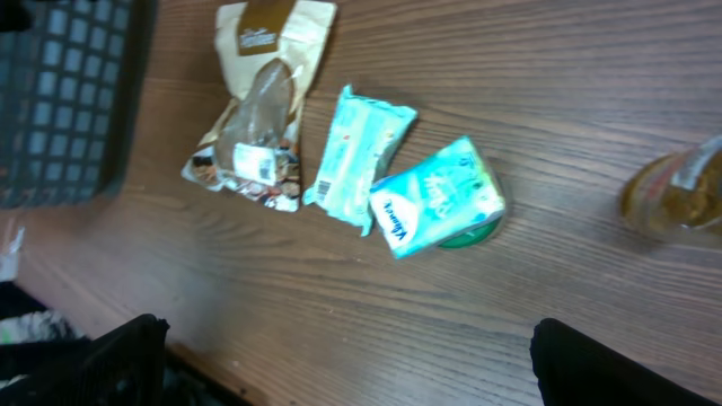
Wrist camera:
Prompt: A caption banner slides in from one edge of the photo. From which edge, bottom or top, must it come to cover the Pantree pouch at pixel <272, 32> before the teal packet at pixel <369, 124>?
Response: top

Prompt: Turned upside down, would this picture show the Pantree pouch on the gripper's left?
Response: no

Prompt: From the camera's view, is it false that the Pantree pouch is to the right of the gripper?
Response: yes

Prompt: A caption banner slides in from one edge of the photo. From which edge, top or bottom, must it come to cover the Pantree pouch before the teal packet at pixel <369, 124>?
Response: top

